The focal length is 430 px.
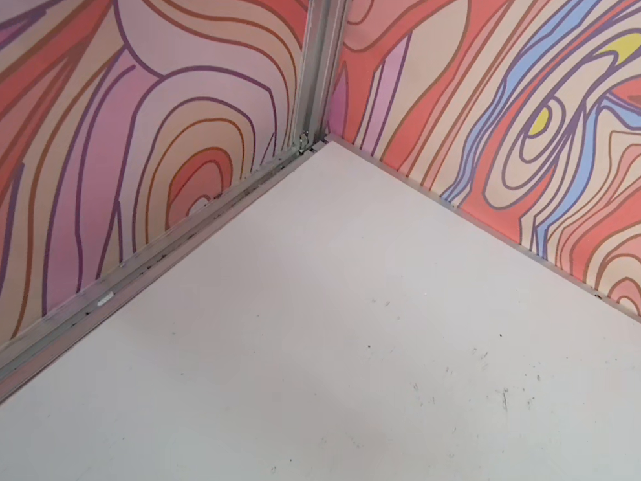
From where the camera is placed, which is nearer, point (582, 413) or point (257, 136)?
point (582, 413)

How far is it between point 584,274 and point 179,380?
1.587 feet

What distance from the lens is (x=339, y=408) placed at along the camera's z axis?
0.337 metres

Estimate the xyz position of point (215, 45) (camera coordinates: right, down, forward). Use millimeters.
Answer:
(-87, -159, 426)

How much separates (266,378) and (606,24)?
446 mm

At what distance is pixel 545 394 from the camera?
374mm

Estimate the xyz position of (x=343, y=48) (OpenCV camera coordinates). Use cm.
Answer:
(3.4, -22.0, 56.2)

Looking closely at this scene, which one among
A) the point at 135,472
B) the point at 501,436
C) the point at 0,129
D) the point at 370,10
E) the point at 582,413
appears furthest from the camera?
the point at 370,10

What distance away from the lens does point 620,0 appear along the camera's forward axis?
38.6cm

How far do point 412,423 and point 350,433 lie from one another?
5.3cm

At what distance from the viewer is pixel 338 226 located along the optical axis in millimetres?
476

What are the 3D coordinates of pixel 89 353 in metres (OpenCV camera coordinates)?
(-0.157, 0.076, 0.340)

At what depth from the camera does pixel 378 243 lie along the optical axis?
0.472 meters

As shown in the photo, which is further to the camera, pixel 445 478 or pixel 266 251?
pixel 266 251

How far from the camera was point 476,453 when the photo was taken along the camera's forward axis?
1.068 feet

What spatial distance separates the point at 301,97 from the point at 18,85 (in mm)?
334

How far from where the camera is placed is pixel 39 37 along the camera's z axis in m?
0.304

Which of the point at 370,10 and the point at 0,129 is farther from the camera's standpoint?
the point at 370,10

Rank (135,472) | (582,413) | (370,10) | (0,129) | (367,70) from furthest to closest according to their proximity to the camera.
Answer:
(367,70) → (370,10) → (582,413) → (0,129) → (135,472)

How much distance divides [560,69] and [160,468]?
49.4 centimetres

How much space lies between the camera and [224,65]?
1.473ft

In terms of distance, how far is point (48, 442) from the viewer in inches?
11.69

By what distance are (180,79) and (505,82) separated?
1.092 ft
